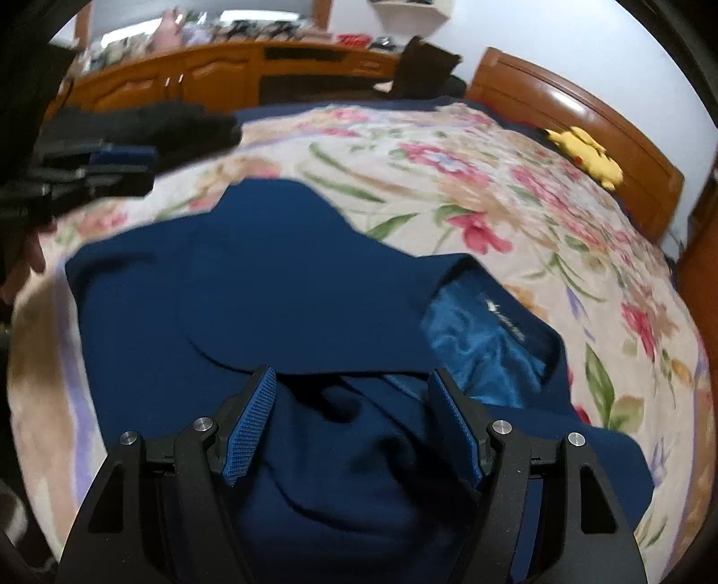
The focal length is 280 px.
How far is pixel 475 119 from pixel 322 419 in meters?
1.411

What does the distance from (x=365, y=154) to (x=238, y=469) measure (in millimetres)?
484

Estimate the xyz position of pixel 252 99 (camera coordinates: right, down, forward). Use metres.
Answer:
(-0.424, -0.858, 0.921)

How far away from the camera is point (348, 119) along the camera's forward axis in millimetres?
614

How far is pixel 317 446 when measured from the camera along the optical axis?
0.325 feet

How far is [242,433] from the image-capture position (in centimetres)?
7.1

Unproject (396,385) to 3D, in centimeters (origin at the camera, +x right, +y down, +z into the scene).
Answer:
(2.0, 3.8, 11.6)

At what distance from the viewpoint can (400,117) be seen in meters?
0.738

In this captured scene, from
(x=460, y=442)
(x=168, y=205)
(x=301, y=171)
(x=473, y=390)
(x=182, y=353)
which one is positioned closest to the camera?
(x=460, y=442)

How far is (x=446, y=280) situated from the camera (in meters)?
0.226

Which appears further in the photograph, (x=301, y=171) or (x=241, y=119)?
(x=241, y=119)

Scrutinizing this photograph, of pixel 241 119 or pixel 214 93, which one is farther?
pixel 214 93

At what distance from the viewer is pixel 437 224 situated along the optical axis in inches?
12.91

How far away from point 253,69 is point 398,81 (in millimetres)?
616

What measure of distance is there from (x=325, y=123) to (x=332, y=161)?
0.830 ft

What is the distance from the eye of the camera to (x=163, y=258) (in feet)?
0.496

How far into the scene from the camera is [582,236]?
1.453 ft

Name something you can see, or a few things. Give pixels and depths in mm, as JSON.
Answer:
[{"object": "shirt", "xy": [269, 292], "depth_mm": 146}, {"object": "bedspread", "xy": [449, 180], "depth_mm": 433}, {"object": "collar", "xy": [532, 323], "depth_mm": 209}]
